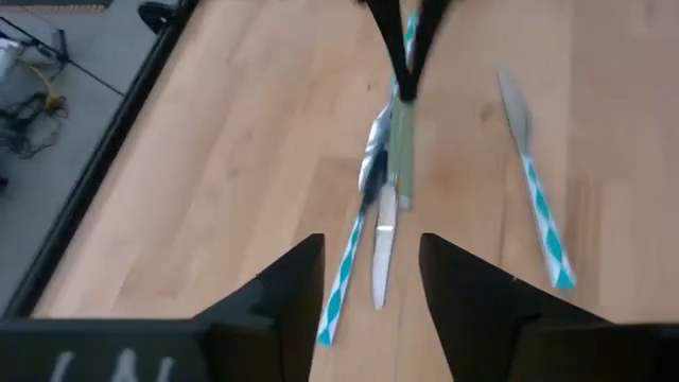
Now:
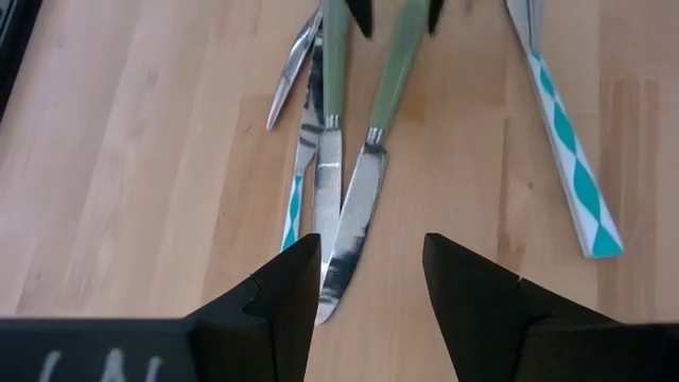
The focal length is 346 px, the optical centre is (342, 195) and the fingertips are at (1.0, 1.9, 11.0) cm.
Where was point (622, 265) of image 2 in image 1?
[575, 296]
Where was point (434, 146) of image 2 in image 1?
[454, 208]
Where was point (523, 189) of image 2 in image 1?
[514, 242]
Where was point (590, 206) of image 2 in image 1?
[556, 255]
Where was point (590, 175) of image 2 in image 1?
[557, 237]
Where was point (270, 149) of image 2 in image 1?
[338, 196]
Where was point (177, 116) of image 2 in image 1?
[267, 164]
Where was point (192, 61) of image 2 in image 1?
[282, 125]
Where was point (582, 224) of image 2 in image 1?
[551, 266]
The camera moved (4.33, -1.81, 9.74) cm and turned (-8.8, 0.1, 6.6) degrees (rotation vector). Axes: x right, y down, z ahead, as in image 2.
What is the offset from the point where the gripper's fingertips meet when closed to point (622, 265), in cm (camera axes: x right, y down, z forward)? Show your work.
In image 1: (575, 296)
Lens distortion: small
Without the rotation = (575, 296) rotated by (8.8, -0.1, -6.6) degrees = (575, 214)
Disparity in y = 214 - 265 = -51 px
Pixels from centre = 214 - 195 = 19 px
Depth = (focal length * move down - pixels from centre * move ahead) / disparity = (346 * (-1.81) - 19 * 9.74) / (-51) = (-626.26 - 185.06) / (-51) = -811.32 / (-51) = 15.9 cm
Right of the camera: about 13.1 cm
Down from the camera: about 3.3 cm
Offset = (right, down, depth) - fingertips = (13.1, 3.3, 15.9) - (1.0, 1.9, 11.0) = (12.1, 1.4, 4.9) cm
Would the fingertips close on that exact spot? no
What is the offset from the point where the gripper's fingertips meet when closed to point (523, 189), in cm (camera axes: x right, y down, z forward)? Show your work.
In image 1: (514, 242)
Lens distortion: small
Without the rotation = (514, 242) rotated by (8.8, -0.1, -6.6) degrees = (514, 169)
Disparity in y = 169 - 189 = -20 px
Pixels from centre = 169 - 195 = -26 px
Depth = (focal length * move down - pixels from centre * move ahead) / disparity = (346 * (-1.81) - (-26) * 9.74) / (-20) = (-626.26 - (-253.24)) / (-20) = -373.02 / (-20) = 18.7 cm
Right of the camera = (x - centre x) * depth / focal length = (523 - 342) * 18.7 / 346 = 9.8 cm
Down from the camera = (y - centre y) * depth / focal length = (189 - 195) * 18.7 / 346 = -0.3 cm
Offset = (right, down, depth) - fingertips = (9.8, -0.3, 18.7) - (1.0, 1.9, 11.0) = (8.8, -2.2, 7.7) cm
Would the fingertips close on that exact spot? no
